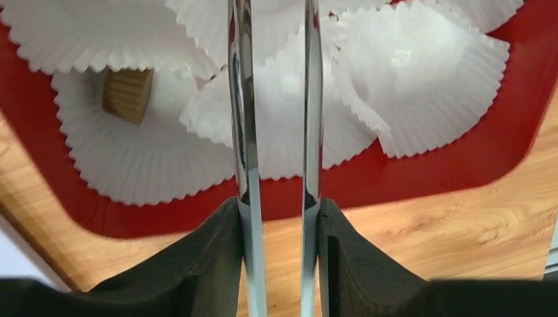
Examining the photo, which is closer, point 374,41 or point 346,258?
point 346,258

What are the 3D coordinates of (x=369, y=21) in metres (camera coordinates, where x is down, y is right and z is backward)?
(-0.058, 0.039, -0.176)

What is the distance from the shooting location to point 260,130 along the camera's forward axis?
195 mm

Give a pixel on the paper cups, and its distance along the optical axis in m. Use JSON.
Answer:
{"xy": [419, 77], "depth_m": 0.197}

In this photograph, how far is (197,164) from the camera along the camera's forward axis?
0.19 m

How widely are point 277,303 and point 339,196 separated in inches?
7.31

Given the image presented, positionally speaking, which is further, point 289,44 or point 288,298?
point 288,298

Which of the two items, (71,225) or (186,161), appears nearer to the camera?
(186,161)

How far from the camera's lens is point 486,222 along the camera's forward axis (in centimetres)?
29.0

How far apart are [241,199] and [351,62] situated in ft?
0.28

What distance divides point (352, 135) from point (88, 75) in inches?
4.59

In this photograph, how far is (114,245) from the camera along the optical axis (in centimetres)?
26.3

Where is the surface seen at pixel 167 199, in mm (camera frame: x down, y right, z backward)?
(18, -49, -186)

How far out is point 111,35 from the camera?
0.15 metres

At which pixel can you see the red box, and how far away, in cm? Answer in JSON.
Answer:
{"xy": [473, 164], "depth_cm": 18.0}

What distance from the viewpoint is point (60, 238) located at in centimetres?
25.4

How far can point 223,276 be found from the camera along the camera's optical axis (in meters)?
0.10

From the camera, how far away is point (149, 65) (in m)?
0.15

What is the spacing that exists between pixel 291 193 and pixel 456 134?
0.08m
